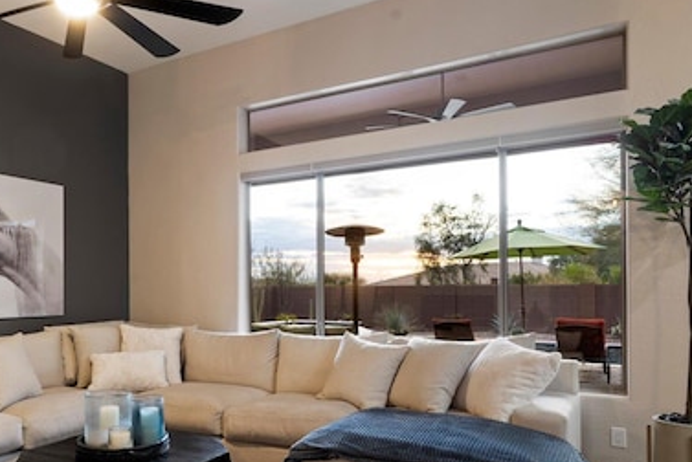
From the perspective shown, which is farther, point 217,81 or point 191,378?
point 217,81

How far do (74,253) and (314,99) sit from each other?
8.44ft

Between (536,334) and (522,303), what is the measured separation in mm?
245

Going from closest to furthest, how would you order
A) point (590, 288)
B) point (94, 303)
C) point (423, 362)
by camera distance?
1. point (423, 362)
2. point (590, 288)
3. point (94, 303)

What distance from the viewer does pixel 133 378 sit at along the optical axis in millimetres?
3879

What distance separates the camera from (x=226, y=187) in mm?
5066

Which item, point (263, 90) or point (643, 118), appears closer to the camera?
point (643, 118)

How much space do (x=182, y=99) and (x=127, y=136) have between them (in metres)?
0.75

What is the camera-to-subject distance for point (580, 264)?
4.11 meters

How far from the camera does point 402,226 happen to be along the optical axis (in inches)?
187

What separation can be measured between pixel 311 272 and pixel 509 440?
2.66 metres

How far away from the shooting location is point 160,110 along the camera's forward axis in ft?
17.7

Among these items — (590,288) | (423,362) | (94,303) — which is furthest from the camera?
(94,303)

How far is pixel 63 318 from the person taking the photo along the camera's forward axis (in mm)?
4496

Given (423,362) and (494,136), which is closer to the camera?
(423,362)

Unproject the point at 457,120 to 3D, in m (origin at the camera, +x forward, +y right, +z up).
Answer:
(4.37, 0.78, 0.79)

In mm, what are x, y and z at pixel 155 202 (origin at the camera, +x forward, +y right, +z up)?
(5312, -1922, 288)

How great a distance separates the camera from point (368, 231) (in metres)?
4.85

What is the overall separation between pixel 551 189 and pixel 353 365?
74.5 inches

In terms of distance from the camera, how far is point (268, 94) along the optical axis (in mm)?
4960

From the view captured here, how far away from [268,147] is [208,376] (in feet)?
7.13

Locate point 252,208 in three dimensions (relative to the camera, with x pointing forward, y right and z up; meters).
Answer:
(5.16, -0.91, 0.21)

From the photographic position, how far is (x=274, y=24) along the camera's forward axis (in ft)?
16.0
